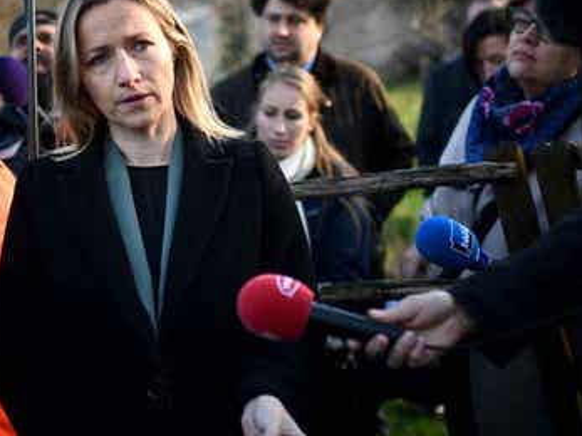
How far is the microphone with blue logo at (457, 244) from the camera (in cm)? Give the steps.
Edges: (418, 224), (489, 265)
Real span ≈ 24.9 cm
Span in pixels = √((489 - 418)² + (265 - 224)²) = 82 px
Focal length ≈ 1280 px
Depth = focal length × real span / span in pixels = 1280 × 24.9 / 82 = 388.7 cm
